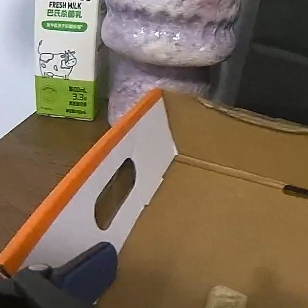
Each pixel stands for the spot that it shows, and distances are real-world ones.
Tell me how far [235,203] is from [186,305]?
115 millimetres

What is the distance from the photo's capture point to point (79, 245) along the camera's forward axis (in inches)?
8.09

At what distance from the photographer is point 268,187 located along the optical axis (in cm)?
32.8

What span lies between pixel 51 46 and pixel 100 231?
0.227 meters

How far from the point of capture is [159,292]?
0.747ft

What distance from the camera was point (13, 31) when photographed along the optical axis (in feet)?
1.657

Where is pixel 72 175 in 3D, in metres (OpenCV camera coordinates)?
(-0.048, 0.012, 0.208)

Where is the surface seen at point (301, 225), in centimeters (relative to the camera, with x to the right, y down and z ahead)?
(12.4, 6.1, 28.8)

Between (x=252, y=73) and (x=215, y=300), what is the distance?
0.190m

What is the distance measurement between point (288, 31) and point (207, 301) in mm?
218

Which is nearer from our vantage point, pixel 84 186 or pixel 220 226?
pixel 84 186

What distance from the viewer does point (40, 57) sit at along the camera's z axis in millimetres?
377

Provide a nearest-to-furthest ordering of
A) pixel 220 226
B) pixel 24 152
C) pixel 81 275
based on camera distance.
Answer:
pixel 81 275 < pixel 220 226 < pixel 24 152

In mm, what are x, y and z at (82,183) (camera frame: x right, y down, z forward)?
(-43, 17, 213)

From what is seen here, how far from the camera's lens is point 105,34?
32.7cm

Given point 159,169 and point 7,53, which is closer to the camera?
point 159,169

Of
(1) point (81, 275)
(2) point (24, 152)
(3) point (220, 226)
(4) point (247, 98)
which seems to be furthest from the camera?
(2) point (24, 152)

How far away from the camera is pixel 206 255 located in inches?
10.13

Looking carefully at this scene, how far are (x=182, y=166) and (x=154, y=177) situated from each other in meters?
0.044

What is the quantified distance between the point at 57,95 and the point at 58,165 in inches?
3.80

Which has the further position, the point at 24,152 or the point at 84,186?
the point at 24,152

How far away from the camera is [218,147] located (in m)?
0.325

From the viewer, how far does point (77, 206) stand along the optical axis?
20.7 centimetres
